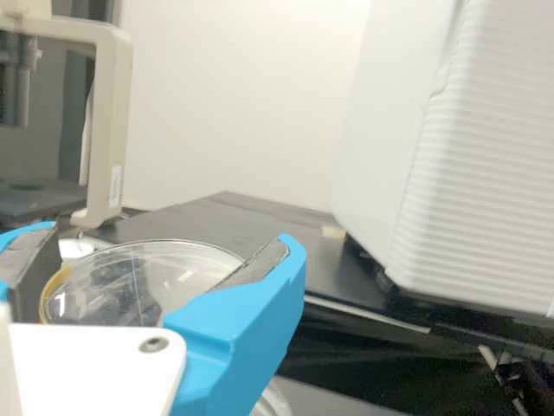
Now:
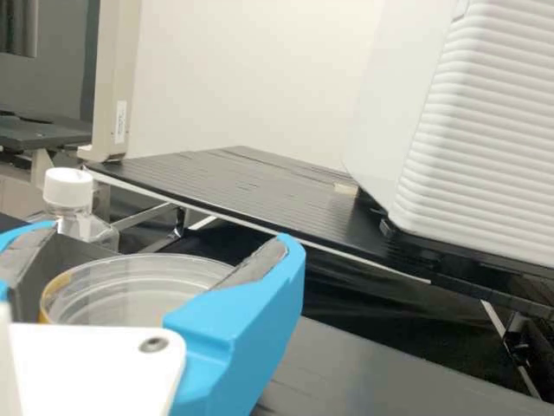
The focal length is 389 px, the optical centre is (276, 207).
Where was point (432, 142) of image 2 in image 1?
[425, 205]
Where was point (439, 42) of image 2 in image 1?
[422, 111]
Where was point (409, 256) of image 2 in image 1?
[407, 307]
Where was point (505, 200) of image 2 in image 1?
[495, 255]
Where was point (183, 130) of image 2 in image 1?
[163, 177]
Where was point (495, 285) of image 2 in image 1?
[490, 331]
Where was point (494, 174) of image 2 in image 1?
[484, 232]
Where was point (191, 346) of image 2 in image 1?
on the gripper
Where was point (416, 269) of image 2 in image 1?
[413, 318]
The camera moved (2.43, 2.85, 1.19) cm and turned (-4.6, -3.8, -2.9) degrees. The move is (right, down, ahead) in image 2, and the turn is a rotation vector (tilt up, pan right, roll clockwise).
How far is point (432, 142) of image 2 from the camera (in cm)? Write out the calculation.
Same point in image 1: (425, 205)
Lens distortion: small
Without the rotation = (425, 205) rotated by (4.6, 3.8, 2.9) degrees = (457, 182)
Disparity in y = 182 − 142 = 40 px
Pixels from centre = 182 − 207 = -25 px
Depth = (focal length × move down − pixels from centre × move ahead) / disparity = (389 × 2.85 − (-25) × 1.19) / 40 = (1108.65 − (-29.75)) / 40 = 1138.4 / 40 = 28.5 cm
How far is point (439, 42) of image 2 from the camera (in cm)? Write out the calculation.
Same point in image 1: (422, 111)
Lens distortion: small
Without the rotation = (422, 111) rotated by (4.6, 3.8, 2.9) degrees = (462, 82)
Disparity in y = 82 − 42 = 40 px
Pixels from centre = 82 − 207 = -125 px
Depth = (focal length × move down − pixels from centre × move ahead) / disparity = (389 × 2.85 − (-125) × 1.19) / 40 = (1108.65 − (-148.75)) / 40 = 1257.4 / 40 = 31.4 cm
